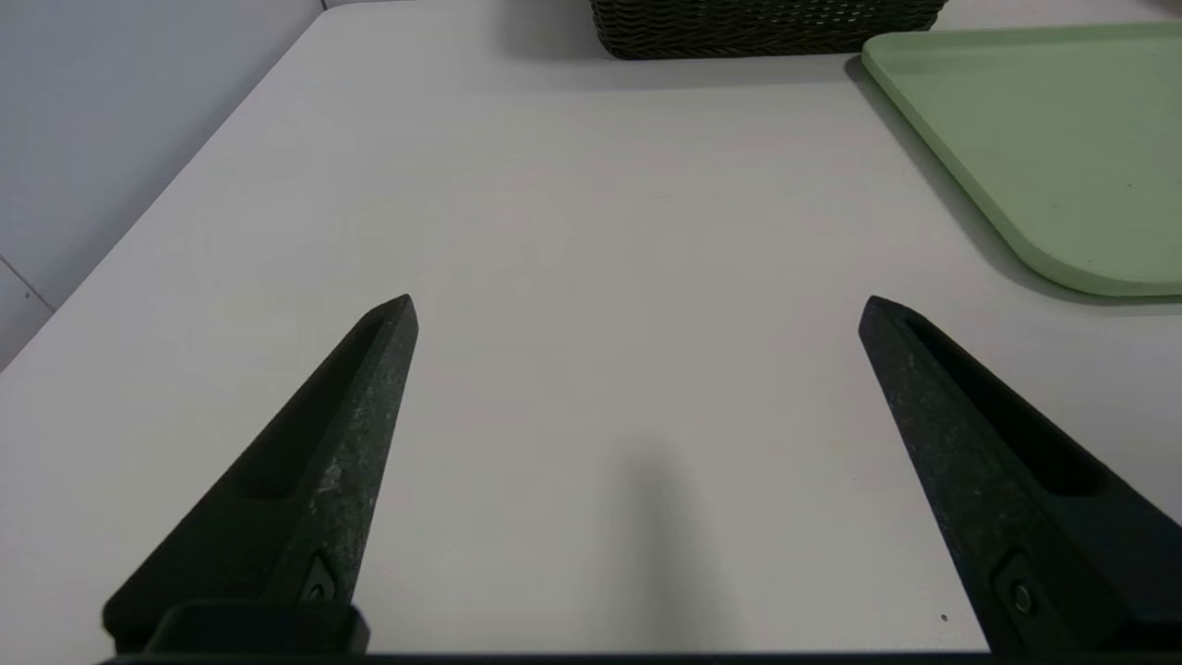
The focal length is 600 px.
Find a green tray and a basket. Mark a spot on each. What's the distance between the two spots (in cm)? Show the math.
Green tray: at (1040, 107), depth ~ 34.8 cm
Basket: at (650, 29), depth ~ 40.5 cm
Difference across the image ~ 23.6 cm
Depth difference = 40.5 - 34.8 = 5.7 cm
Straight-line distance = sqrt(difference across the image**2 + depth difference**2) = sqrt(23.6**2 + 5.7**2) = 24.3 cm
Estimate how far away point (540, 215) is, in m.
0.302
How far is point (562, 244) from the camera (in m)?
0.285
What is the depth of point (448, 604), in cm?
17.2
